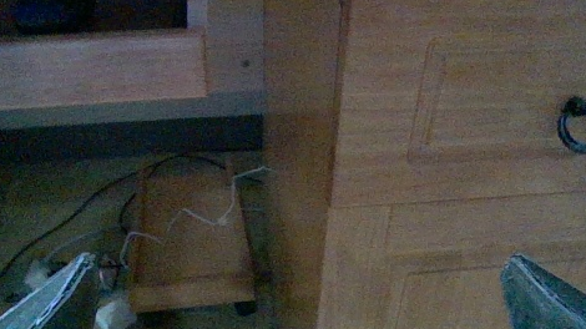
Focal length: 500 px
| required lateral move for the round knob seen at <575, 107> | right |
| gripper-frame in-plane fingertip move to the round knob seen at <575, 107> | right by 24.3 centimeters, then down by 8.7 centimeters |
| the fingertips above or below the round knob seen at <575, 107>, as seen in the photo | below |
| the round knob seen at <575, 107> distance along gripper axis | 28.4 centimeters |
